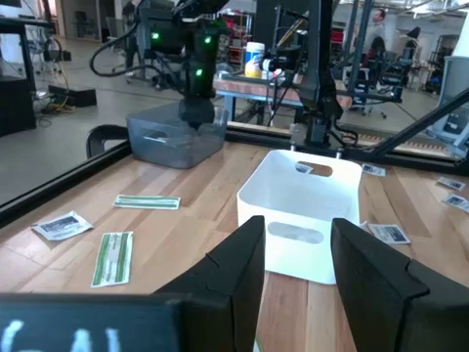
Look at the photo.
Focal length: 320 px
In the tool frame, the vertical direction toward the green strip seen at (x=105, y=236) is down.
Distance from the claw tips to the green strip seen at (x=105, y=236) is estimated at 13.8 in.
